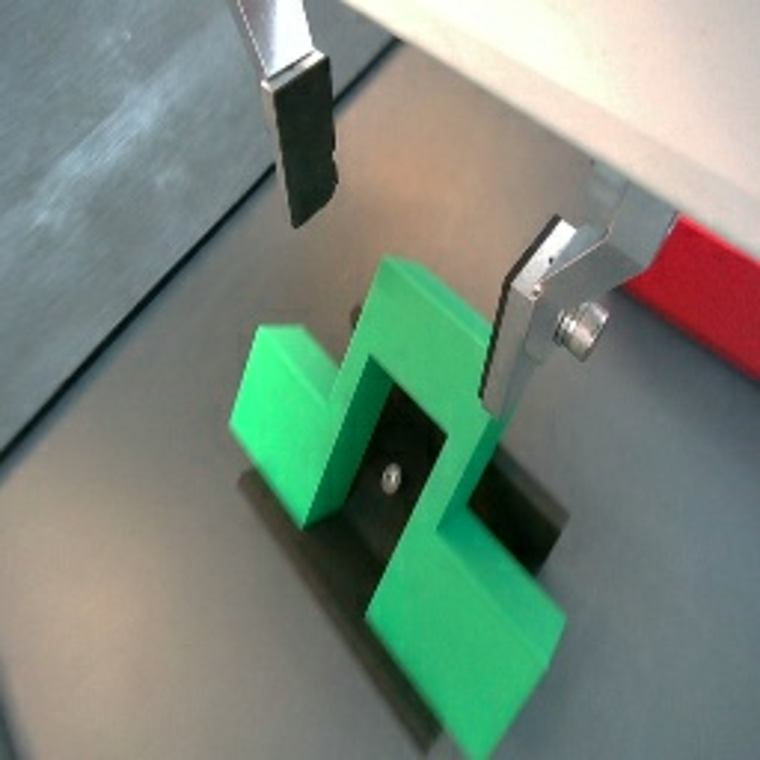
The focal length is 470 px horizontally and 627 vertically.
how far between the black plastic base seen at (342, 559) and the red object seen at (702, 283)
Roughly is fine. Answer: 20 cm
